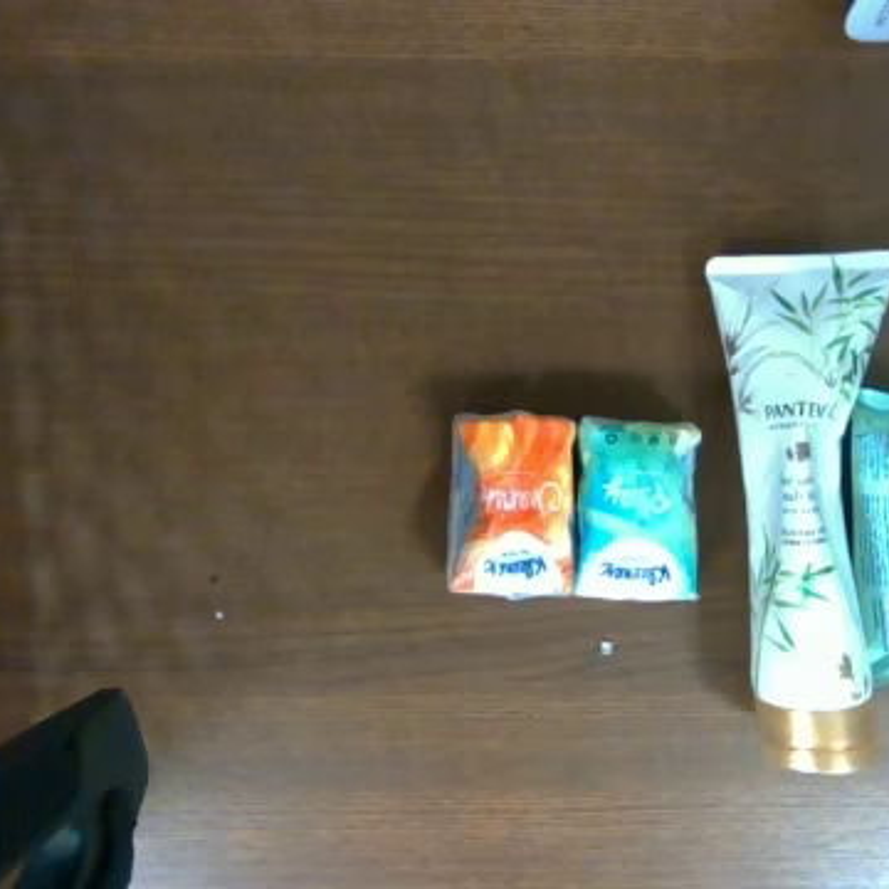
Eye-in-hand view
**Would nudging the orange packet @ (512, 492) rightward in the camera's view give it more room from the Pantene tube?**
no

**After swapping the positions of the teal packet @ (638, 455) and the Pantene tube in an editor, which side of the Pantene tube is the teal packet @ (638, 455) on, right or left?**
right

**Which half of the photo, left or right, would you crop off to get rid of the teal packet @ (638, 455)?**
right

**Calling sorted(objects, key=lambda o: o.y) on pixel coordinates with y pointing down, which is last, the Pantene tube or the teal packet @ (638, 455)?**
the teal packet

